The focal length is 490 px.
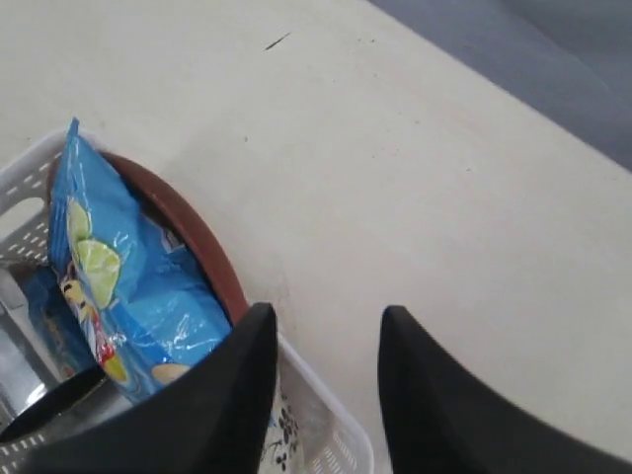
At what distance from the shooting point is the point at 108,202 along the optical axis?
7.01 inches

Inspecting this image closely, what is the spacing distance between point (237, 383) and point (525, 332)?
0.26m

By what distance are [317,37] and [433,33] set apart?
95 mm

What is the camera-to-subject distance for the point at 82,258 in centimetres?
17.5

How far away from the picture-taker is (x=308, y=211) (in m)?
0.32

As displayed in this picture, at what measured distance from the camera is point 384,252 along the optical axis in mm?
309

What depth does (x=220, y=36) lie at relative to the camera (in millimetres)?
350

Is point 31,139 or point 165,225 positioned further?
point 31,139

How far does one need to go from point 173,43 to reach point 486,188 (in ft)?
0.78

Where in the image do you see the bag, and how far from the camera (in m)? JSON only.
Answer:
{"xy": [118, 286], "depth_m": 0.171}

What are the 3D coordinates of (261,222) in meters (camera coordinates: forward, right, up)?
(0.314, -0.035, -0.003)

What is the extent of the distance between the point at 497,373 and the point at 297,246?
141mm

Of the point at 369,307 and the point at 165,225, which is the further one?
the point at 369,307

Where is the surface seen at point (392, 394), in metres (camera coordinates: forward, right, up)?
(0.102, 0.016, -0.037)

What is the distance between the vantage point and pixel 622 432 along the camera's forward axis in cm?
28.1

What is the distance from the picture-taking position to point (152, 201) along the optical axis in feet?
0.62

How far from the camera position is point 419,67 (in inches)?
13.54

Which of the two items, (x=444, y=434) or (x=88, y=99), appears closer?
(x=444, y=434)

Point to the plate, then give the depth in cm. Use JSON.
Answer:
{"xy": [197, 238], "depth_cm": 18.7}
